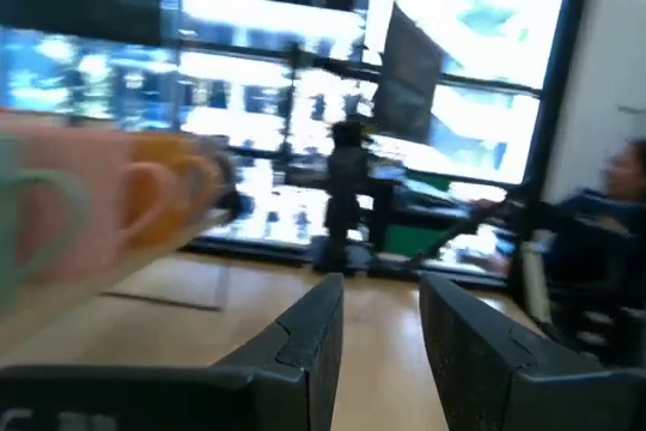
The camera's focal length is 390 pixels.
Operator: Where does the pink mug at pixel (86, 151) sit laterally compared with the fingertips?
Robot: 17.6cm left
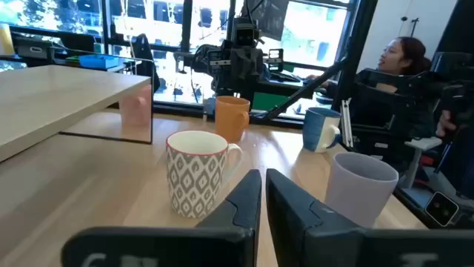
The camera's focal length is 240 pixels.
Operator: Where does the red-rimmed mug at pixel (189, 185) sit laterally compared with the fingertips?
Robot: 7.5cm left
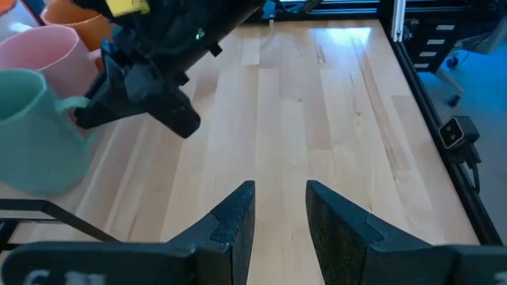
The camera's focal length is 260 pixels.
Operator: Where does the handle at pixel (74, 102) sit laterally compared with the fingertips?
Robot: 17.9cm left
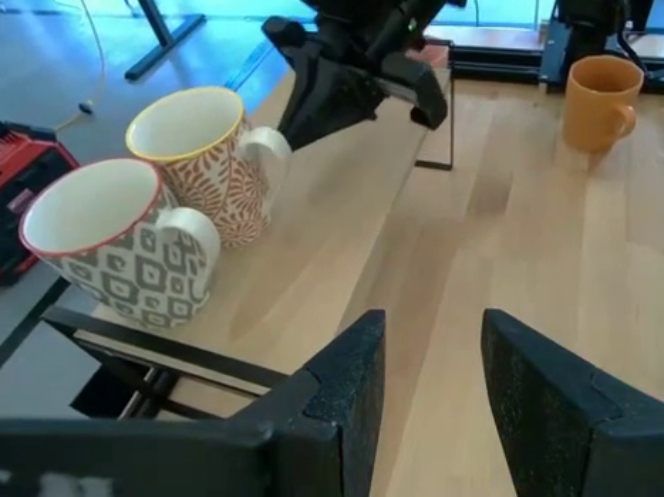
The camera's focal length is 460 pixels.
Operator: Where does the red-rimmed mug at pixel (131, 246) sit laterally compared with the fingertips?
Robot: 16.1cm left
